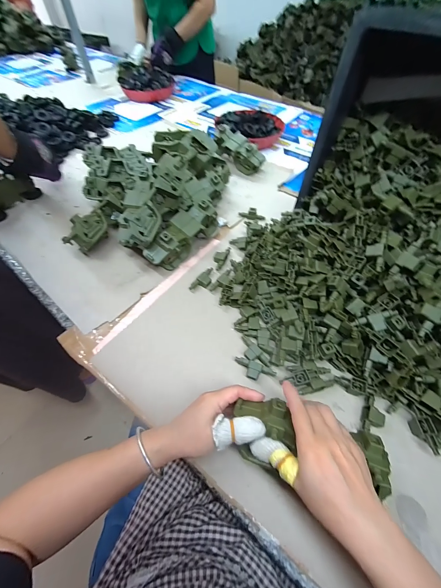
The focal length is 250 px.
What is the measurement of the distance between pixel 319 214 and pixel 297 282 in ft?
0.486

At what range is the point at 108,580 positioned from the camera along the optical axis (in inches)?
14.05

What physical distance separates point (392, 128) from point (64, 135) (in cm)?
97.0

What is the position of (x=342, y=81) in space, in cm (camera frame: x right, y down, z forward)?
(18.0, -31.3, 36.2)

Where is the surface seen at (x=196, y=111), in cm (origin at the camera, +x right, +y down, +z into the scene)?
(-10.1, -77.7, 104.4)

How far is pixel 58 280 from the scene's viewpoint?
524 mm

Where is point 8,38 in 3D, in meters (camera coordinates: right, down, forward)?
(-1.322, -1.590, 1.530)

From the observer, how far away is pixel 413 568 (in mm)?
205

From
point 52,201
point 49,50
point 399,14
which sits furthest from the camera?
point 49,50

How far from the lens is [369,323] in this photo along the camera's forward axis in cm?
36.7

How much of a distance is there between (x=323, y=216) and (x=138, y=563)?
25.83 inches

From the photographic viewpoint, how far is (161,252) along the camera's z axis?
0.497m

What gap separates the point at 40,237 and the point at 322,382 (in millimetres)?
704

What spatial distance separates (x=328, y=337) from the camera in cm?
38.1

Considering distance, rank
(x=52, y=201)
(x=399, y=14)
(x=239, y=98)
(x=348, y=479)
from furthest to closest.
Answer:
(x=239, y=98), (x=52, y=201), (x=399, y=14), (x=348, y=479)

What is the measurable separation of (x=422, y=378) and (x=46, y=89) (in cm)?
184.2

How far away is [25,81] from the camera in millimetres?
1294

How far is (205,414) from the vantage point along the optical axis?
0.303m

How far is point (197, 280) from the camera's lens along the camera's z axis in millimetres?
498

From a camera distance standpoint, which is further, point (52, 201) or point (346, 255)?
point (52, 201)

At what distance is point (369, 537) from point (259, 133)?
0.961m

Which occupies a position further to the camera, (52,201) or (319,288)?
(52,201)

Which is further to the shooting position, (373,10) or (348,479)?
(373,10)
